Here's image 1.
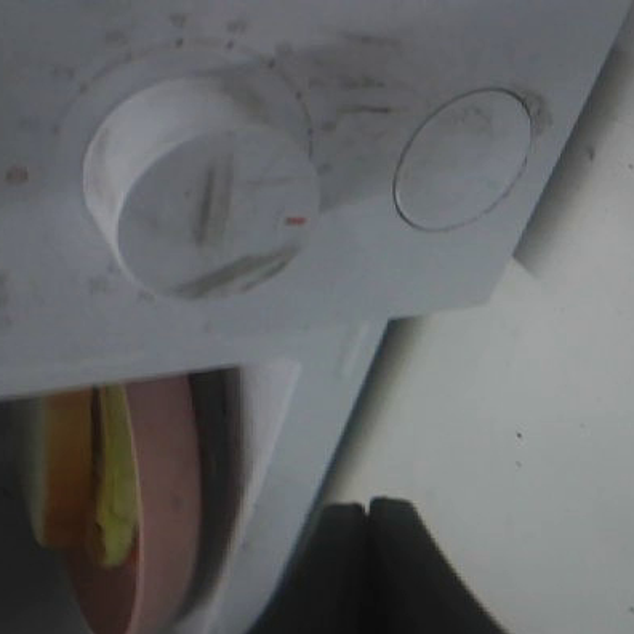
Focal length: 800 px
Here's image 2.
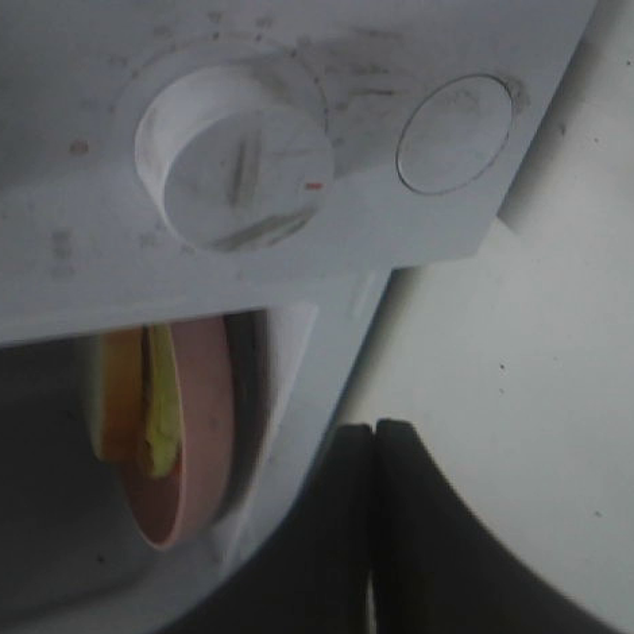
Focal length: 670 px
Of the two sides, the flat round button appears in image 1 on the right.
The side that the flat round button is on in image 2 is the right.
